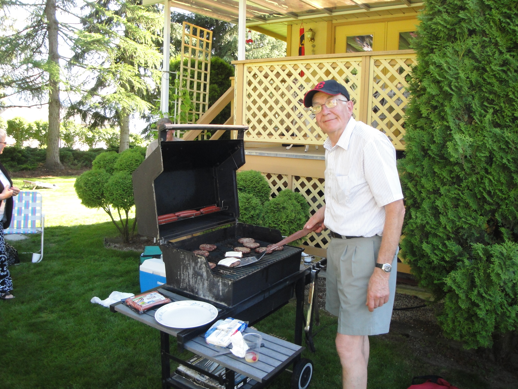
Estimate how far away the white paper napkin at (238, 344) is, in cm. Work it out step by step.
Edges: (239, 331), (239, 357)
Real span ~ 13.9 cm
Span in pixels = 357 - 331 = 26 px
Focal length ~ 410 px
Depth = focal length * real span / span in pixels = 410 * 13.9 / 26 = 219.2 cm
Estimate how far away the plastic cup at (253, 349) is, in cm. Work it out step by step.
Edges: (251, 332), (254, 362)
Real span ~ 16.6 cm
Span in pixels = sqrt((254 - 251)**2 + (362 - 332)**2) = 30 px
Depth = focal length * real span / span in pixels = 410 * 16.6 / 30 = 226.9 cm
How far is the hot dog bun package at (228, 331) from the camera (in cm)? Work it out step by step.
Edges: (206, 341), (247, 321)
Real span ~ 25.8 cm
Span in pixels = sqrt((247 - 206)**2 + (341 - 321)**2) = 46 px
Depth = focal length * real span / span in pixels = 410 * 25.8 / 46 = 230.0 cm
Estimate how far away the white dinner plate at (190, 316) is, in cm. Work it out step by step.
Edges: (154, 314), (217, 314)
Real span ~ 38.1 cm
Span in pixels = 217 - 154 = 63 px
Depth = focal length * real span / span in pixels = 410 * 38.1 / 63 = 248.0 cm
